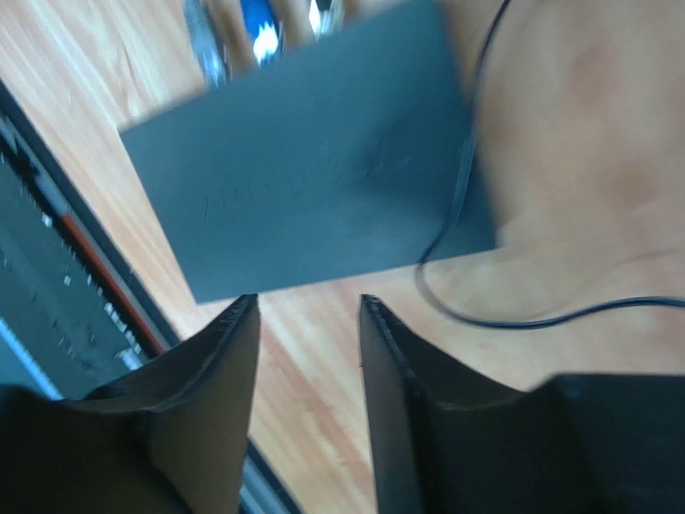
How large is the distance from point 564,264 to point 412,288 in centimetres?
6.7

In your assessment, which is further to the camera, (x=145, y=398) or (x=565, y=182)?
(x=565, y=182)

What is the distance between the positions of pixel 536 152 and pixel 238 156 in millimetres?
125

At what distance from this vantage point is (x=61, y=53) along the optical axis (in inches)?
9.45

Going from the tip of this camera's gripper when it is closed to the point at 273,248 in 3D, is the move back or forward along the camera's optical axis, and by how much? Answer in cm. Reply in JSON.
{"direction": "forward", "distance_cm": 6.8}

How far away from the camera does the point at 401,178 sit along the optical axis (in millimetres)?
185

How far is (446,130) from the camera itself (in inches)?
6.75

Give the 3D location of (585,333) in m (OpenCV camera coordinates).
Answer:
(0.108, 0.034, 0.213)

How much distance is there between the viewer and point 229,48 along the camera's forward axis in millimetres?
210

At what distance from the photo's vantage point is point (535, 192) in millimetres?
196

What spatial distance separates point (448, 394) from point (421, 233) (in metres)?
0.12

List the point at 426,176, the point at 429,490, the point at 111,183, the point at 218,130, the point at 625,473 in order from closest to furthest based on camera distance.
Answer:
1. the point at 625,473
2. the point at 429,490
3. the point at 426,176
4. the point at 218,130
5. the point at 111,183

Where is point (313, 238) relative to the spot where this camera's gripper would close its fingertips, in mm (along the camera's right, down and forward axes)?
(-2, -25, 59)

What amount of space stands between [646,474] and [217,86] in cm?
19.8

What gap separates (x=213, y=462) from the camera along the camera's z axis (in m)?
0.08

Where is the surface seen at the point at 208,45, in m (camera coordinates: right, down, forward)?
(-0.058, -0.092, 0.194)

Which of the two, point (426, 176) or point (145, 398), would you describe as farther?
point (426, 176)

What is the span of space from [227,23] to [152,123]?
0.06 meters

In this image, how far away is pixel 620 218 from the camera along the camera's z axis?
0.19 metres

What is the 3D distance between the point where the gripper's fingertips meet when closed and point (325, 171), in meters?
0.07

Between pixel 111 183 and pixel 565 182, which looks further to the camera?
pixel 111 183

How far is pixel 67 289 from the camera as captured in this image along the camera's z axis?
31.2cm

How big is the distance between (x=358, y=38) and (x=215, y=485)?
15.1 cm

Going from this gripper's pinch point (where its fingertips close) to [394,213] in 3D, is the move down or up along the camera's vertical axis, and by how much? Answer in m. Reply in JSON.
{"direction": "up", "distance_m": 0.035}

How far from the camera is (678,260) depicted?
0.19m

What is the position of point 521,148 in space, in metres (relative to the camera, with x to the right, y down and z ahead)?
(0.072, -0.044, 0.191)

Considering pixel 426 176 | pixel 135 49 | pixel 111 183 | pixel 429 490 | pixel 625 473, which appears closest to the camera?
pixel 625 473
